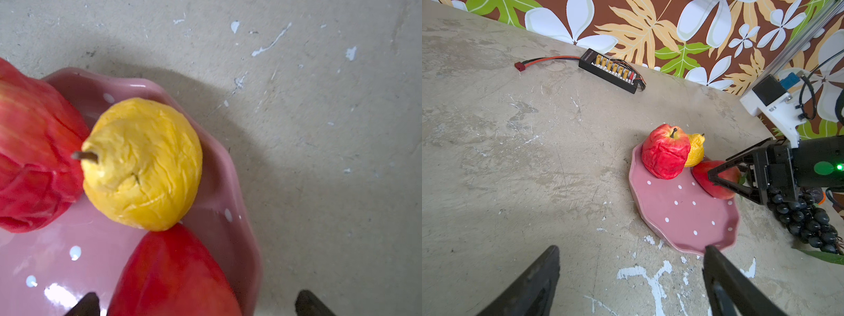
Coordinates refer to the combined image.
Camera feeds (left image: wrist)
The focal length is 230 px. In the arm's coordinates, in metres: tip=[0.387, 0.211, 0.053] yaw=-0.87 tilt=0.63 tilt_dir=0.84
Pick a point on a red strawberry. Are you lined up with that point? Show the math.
Red strawberry: at (173, 308)
Going straight down, the gripper lands at: (196, 306)
Gap right in the image ≈ -0.006 m
Gap up in the image ≈ 0.005 m
Image right, in the arm's axes = (cos(yaw), sin(yaw)) = (cos(-0.87), sin(-0.87)) = (0.645, -0.764)
Image up, in the arm's axes = (-sin(yaw), cos(yaw)) = (0.764, 0.645)
Move = gap right * image right + gap up * image up = -0.006 * (0.645, -0.764) + 0.005 * (0.764, 0.645) = (0.000, 0.008) m
New position = tip + move = (0.387, 0.211) + (0.000, 0.008) = (0.387, 0.219) m
Distance to move = sqrt(0.000^2 + 0.008^2) = 0.008 m
Lined up (within 0.02 m)? 0.008 < 0.02, so yes
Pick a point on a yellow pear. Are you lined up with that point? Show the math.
Yellow pear: at (144, 165)
Going straight down, the gripper lands at: (196, 306)
Gap right in the image ≈ -0.017 m
Gap up in the image ≈ 0.051 m
Image right, in the arm's axes = (cos(yaw), sin(yaw)) = (cos(-0.87), sin(-0.87)) = (0.645, -0.764)
Image up, in the arm's axes = (-sin(yaw), cos(yaw)) = (0.764, 0.645)
Move = gap right * image right + gap up * image up = -0.017 * (0.645, -0.764) + 0.051 * (0.764, 0.645) = (0.028, 0.046) m
New position = tip + move = (0.387, 0.211) + (0.028, 0.046) = (0.415, 0.257) m
Distance to move = sqrt(0.028^2 + 0.046^2) = 0.054 m
Lined up (within 0.02 m)? 0.054 >= 0.02, so no
